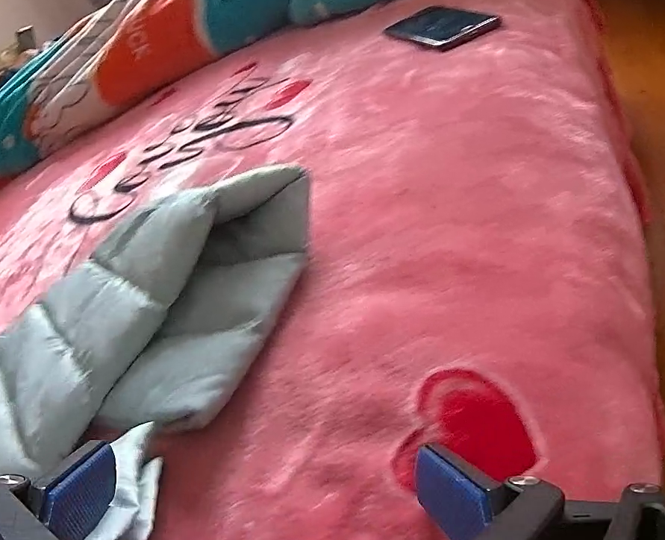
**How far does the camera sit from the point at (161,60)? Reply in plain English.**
About 835 mm.

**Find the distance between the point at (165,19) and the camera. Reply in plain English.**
Depth: 796 mm.

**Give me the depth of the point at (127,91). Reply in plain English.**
870 mm, roughly.

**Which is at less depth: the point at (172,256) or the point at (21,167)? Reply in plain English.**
The point at (172,256) is closest.

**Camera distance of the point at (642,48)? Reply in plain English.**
Somewhere near 1338 mm.

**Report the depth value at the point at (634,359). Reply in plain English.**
208 mm or so.

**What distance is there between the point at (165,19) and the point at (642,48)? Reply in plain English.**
Looks like 1313 mm.

